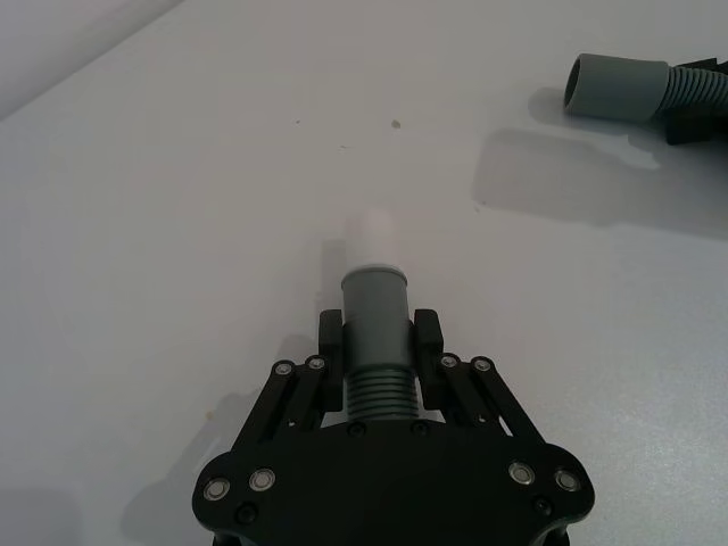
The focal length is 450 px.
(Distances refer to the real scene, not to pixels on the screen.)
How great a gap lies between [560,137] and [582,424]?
13.9 cm

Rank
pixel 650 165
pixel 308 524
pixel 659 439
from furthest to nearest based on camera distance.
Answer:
pixel 650 165 > pixel 659 439 > pixel 308 524

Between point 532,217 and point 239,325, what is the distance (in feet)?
0.44

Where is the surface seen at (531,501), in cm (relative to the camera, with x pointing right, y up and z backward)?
(3.5, -4.6, -9.1)

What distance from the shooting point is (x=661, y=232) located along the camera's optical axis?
0.20m

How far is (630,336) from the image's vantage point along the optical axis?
0.564 ft

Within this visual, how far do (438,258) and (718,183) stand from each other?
144 mm

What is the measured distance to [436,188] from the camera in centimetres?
20.2

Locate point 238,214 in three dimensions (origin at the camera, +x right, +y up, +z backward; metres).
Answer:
(-0.053, 0.026, -0.190)

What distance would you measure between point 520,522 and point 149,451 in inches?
4.82

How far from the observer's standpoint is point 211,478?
0.322 feet

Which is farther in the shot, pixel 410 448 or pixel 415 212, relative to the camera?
pixel 415 212

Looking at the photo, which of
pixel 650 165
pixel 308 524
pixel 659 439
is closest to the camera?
pixel 308 524

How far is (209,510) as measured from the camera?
0.301 ft

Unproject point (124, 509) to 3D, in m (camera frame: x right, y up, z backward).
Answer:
(-0.077, -0.075, -0.143)

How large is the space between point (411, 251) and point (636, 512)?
117 mm

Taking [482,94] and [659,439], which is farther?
[482,94]

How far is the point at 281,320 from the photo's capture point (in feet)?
0.57

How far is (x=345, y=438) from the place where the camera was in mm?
106

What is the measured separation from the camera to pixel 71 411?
0.15 meters

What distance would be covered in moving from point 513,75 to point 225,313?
0.637ft

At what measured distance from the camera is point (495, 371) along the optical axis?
0.14 m

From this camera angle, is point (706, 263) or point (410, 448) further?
point (706, 263)
